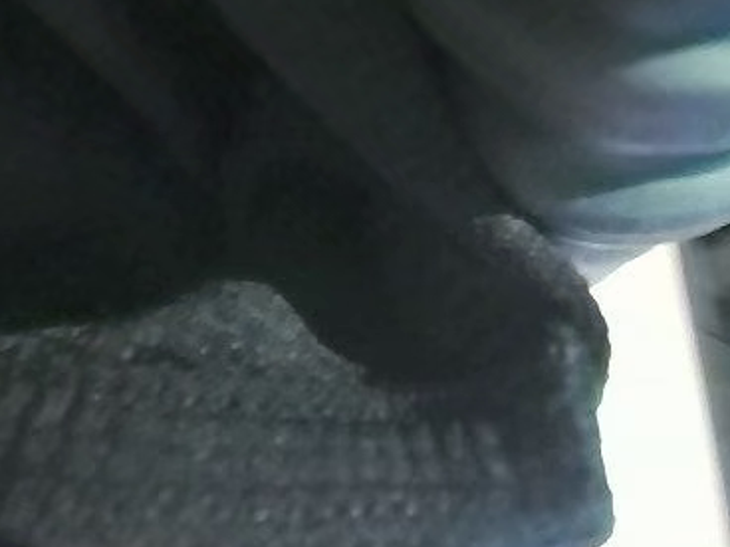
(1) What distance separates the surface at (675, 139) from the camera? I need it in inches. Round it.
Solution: Its depth is about 3 inches.
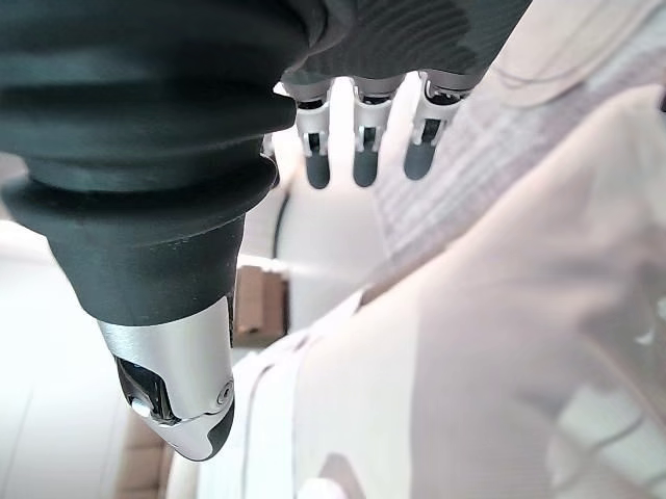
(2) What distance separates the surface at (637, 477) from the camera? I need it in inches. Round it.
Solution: Its depth is about 10 inches.
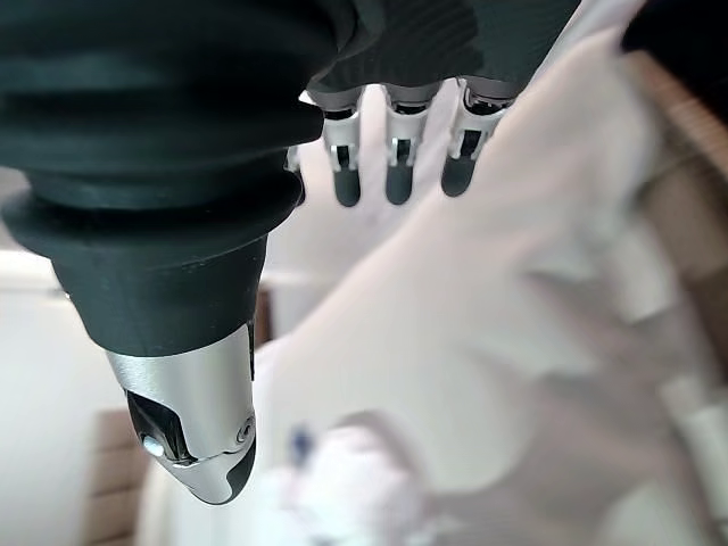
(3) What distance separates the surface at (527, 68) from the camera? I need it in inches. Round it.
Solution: Its depth is about 4 inches.
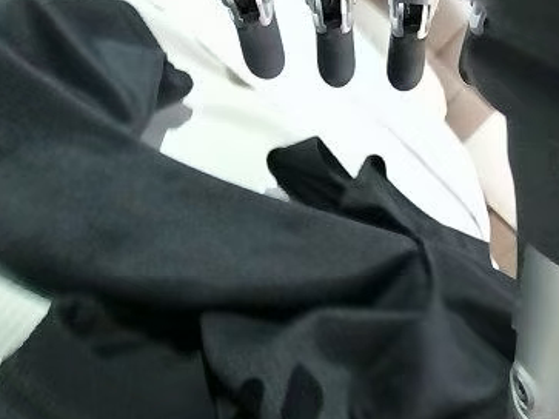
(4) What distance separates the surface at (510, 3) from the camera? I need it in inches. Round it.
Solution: Its depth is about 2 inches.
